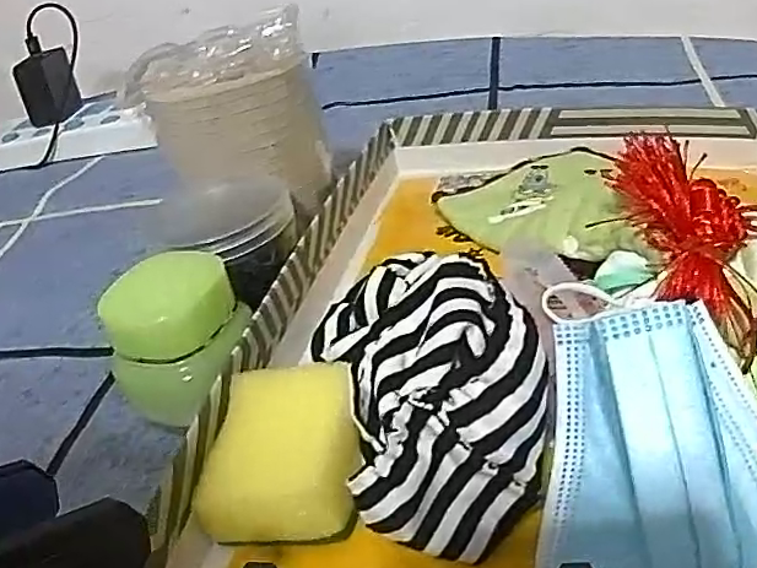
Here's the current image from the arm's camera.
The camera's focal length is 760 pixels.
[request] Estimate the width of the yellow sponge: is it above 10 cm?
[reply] no
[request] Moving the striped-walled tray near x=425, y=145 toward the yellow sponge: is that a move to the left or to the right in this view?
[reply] left
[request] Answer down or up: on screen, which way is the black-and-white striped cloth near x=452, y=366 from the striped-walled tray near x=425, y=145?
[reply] down
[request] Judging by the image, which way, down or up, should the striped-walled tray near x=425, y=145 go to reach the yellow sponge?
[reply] down
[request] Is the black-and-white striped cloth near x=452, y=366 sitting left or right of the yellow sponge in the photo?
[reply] right
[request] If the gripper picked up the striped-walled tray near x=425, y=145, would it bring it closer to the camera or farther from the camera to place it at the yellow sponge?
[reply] closer
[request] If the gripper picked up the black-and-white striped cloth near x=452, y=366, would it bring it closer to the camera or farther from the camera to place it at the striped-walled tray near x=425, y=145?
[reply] farther
